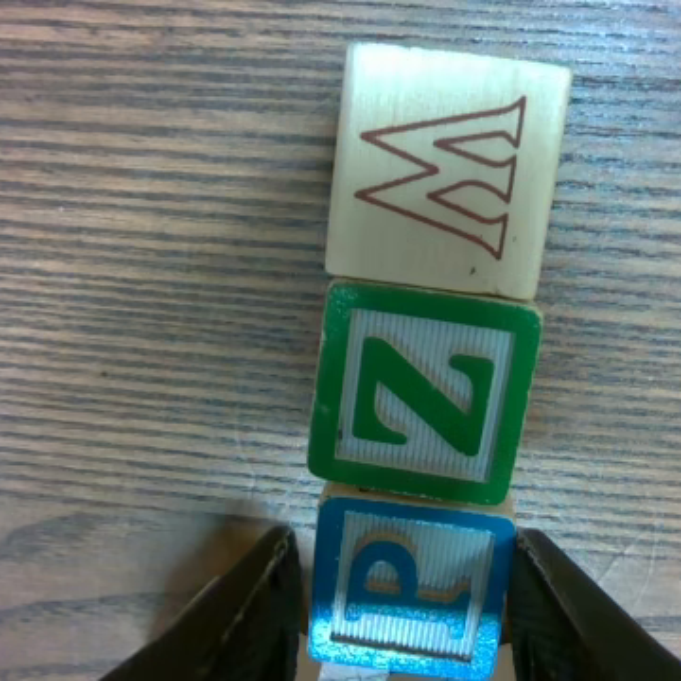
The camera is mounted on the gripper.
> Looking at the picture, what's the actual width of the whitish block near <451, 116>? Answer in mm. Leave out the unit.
28
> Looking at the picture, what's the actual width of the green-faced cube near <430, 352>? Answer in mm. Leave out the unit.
30
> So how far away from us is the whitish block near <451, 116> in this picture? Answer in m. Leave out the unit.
0.079
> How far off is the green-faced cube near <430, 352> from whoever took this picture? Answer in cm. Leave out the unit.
8.6
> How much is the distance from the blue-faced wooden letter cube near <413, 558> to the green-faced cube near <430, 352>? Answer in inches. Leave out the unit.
1.3
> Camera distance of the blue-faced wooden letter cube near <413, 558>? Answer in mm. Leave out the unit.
93
